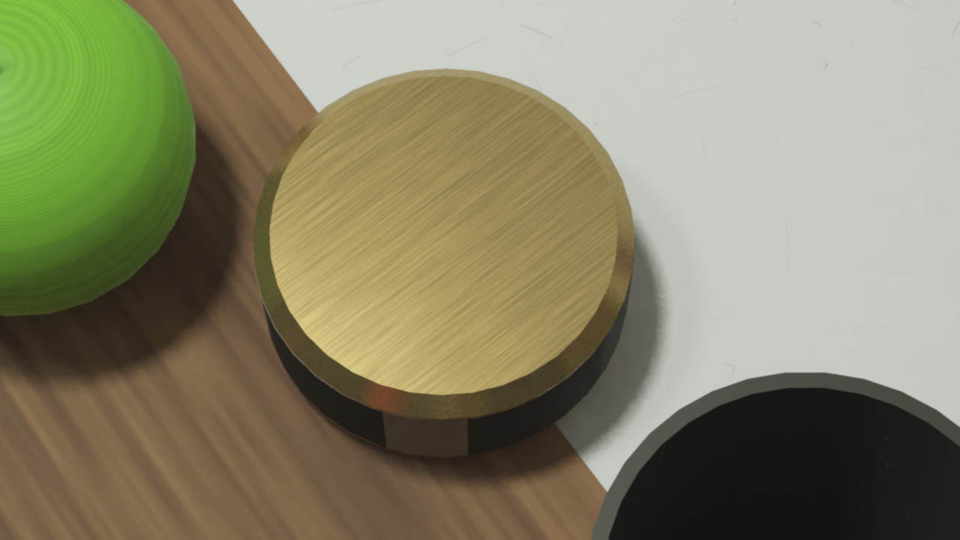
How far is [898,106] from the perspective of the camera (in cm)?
56.1

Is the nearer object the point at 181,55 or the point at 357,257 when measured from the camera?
the point at 357,257

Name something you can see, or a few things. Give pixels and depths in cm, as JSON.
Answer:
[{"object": "can", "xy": [444, 262], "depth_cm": 50.6}]

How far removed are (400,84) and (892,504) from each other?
152mm

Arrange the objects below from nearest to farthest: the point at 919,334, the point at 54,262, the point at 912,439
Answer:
the point at 912,439
the point at 54,262
the point at 919,334

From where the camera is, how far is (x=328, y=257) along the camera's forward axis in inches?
19.95

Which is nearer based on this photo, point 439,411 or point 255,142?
point 439,411

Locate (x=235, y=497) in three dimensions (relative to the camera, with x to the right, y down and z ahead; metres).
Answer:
(-0.055, 0.052, 0.522)

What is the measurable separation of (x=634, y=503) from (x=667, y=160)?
6.00 inches

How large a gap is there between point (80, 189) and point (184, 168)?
31 millimetres

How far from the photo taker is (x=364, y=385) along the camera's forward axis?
0.497m

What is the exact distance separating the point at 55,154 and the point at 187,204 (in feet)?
0.235

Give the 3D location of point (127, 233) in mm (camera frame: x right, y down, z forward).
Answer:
(-76, -8, 498)

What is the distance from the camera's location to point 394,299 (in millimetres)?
503

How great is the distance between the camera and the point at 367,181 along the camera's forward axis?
0.514 meters

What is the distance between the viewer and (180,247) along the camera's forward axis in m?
0.546

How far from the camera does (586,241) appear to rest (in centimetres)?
50.8

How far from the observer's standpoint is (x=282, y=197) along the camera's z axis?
51.2 cm
